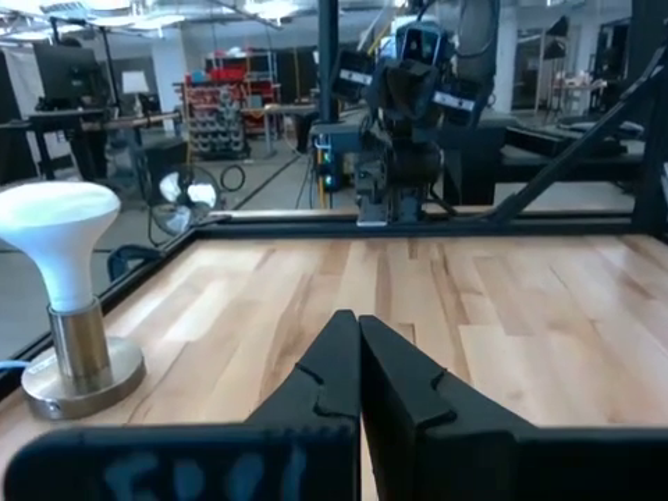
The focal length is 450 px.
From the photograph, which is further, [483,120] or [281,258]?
[483,120]

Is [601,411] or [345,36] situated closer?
[601,411]

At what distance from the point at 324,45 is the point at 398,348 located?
1058 mm

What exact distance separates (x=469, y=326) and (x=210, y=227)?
484 millimetres

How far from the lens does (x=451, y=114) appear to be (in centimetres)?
52.6

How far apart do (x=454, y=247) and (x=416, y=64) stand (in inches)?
10.79

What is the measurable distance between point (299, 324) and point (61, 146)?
4.54 metres

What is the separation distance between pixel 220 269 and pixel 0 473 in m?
0.36

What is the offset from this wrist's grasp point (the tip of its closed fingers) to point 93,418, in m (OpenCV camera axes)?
(-0.201, 0.115, 0.245)

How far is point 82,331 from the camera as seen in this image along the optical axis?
364 mm

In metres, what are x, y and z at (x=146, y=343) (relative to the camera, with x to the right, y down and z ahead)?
(-0.194, 0.096, 0.459)

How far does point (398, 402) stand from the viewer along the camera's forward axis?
70mm

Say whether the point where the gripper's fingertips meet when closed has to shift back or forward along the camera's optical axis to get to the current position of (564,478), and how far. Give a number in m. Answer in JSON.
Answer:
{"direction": "back", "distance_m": 0.072}

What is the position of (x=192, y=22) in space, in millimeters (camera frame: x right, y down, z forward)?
(-1462, -2350, 4605)

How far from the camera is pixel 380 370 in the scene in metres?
0.08

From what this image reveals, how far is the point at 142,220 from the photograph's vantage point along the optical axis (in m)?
3.69

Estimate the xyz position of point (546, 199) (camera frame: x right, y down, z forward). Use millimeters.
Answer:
(381, -91, 820)

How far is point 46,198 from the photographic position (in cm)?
32.1

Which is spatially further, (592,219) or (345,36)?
(345,36)

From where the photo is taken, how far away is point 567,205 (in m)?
0.78

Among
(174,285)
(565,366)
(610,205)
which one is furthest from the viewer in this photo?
(610,205)

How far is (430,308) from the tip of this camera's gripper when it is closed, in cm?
40.6

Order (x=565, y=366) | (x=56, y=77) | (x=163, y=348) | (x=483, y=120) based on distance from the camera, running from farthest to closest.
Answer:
(x=56, y=77)
(x=483, y=120)
(x=163, y=348)
(x=565, y=366)

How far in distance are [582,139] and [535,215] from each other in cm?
13.4

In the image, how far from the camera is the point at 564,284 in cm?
54.1

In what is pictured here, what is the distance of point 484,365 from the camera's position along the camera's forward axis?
39.9cm

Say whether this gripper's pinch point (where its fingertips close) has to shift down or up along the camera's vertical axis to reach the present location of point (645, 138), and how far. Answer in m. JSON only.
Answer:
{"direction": "up", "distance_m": 0.178}
